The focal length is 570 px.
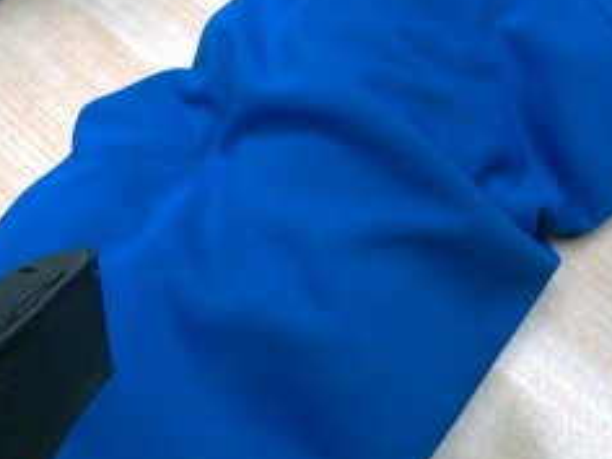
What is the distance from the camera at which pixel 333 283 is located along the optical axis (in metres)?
0.118

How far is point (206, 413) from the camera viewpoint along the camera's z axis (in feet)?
0.381

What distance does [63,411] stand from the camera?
7.7 centimetres

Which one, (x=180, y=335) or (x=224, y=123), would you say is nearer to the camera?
(x=180, y=335)

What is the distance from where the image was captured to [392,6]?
0.480 ft

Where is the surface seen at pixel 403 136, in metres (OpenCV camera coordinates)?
(0.021, -0.020, 0.123)

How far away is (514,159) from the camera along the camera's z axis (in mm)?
144

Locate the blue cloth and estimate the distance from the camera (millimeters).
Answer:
[353, 229], 120 millimeters

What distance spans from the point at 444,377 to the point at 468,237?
1.20 inches

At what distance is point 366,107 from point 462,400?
6.8cm

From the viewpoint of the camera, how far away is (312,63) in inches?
5.31

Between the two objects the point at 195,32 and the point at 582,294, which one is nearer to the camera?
the point at 582,294

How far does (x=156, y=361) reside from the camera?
12.2cm

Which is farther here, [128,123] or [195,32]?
[195,32]

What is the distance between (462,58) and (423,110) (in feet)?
0.085

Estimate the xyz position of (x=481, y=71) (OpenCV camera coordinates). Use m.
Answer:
(0.047, -0.042, 0.150)

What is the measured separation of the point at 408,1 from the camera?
14.7 centimetres

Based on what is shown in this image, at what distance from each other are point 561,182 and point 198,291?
3.80 inches
